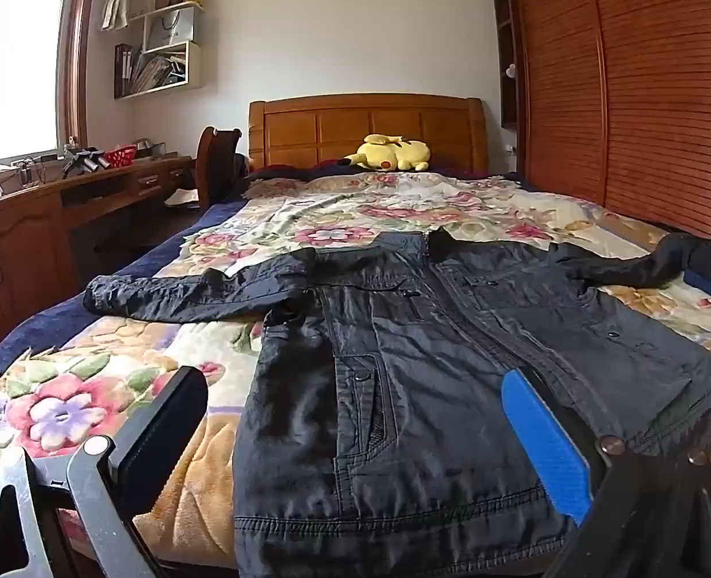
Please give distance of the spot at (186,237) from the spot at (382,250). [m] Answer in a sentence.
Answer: The straight-line distance between the spot at (186,237) and the spot at (382,250) is 0.569 meters.
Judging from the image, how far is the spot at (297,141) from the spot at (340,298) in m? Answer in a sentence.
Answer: A string stretched from the spot at (297,141) to the spot at (340,298) would measure 1.636 meters.
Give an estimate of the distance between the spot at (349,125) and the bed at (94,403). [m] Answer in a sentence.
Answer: The bed at (94,403) lies at a distance from the spot at (349,125) of about 1.910 meters.
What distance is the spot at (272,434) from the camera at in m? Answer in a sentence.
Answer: Measured from the camera, the spot at (272,434) is 0.231 meters away.
